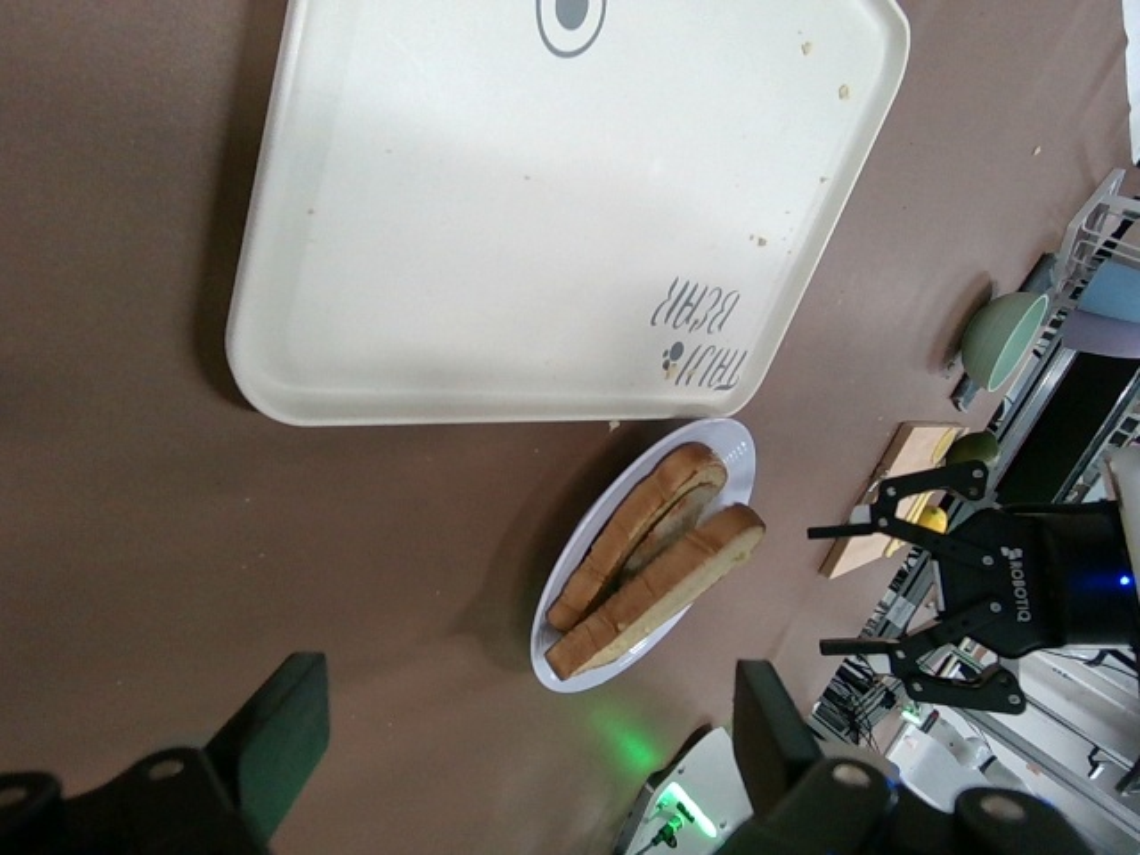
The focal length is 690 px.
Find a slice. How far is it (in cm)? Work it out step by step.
Position in the image: (722, 544)
Edge pixels: (556, 670), (758, 515)
Size in pixels = √((758 − 556)² + (670 − 515)²) = 255 px
Physical size ≈ 14.2 cm
Distance from the camera = focal length × physical size ÷ size in pixels = 690 × 14.2 ÷ 255 = 38.4 cm
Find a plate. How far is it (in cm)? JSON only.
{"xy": [722, 435], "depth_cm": 45.4}
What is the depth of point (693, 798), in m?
0.857
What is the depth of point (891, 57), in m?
0.423
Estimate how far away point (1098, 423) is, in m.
1.694
